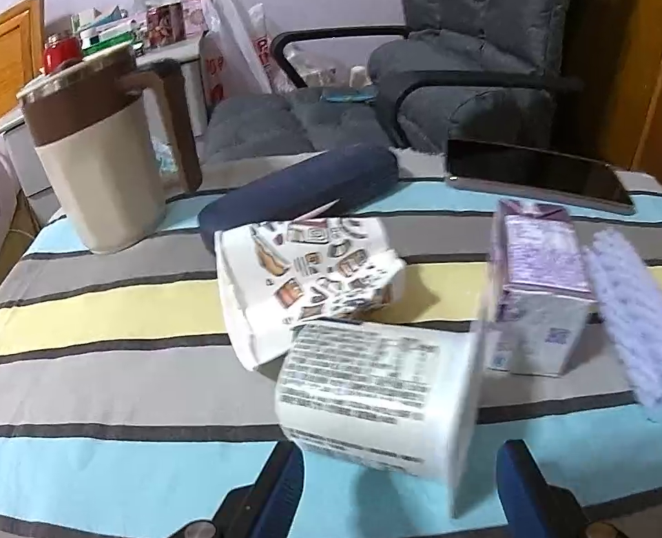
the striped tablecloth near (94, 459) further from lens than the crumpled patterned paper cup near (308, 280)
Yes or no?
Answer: No
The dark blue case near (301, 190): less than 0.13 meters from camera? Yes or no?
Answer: No
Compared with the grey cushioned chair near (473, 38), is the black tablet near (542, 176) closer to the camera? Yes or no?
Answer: Yes
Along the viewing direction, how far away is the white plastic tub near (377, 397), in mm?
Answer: 115 millimeters
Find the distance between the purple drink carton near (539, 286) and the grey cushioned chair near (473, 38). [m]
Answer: 0.520 meters
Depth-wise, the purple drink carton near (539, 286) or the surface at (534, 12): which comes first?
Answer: The purple drink carton near (539, 286)
